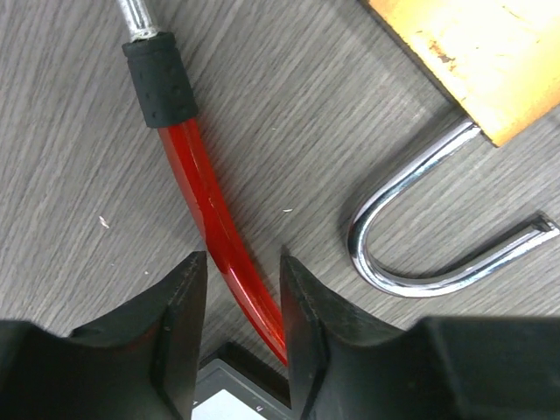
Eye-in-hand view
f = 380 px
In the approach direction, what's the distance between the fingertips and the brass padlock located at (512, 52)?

0.7cm

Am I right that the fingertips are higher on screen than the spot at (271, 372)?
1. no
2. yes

2

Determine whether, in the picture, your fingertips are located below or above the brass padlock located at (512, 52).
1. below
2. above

1

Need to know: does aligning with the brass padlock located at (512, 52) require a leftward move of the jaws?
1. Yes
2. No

2

